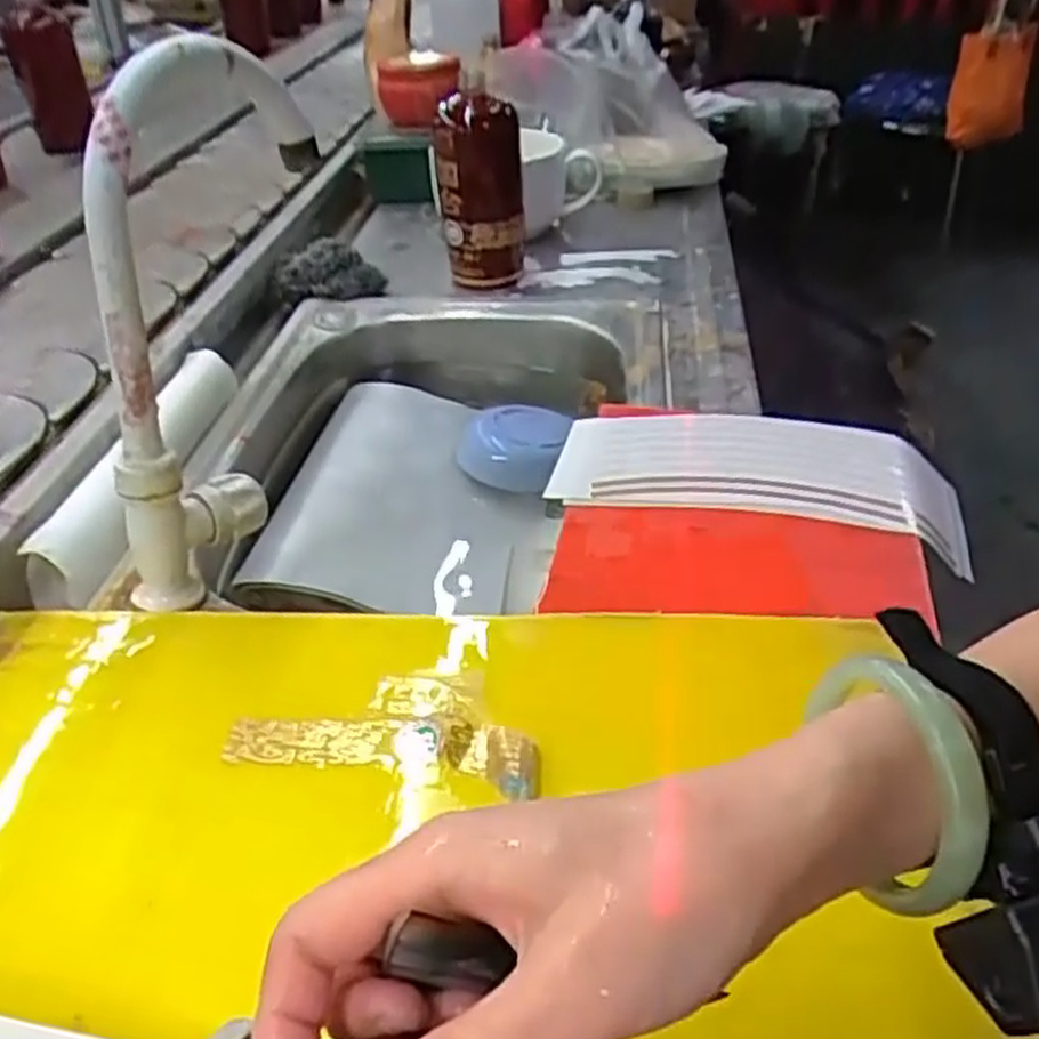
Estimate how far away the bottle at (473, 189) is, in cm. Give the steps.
Edges: (473, 91), (483, 290)
True size ~ 19.0 cm
Apparent size = sqrt((483 - 473)**2 + (290 - 91)**2) = 199 px
Focal length ~ 910 px
Depth = focal length * true size / apparent size = 910 * 19.0 / 199 = 86.9 cm
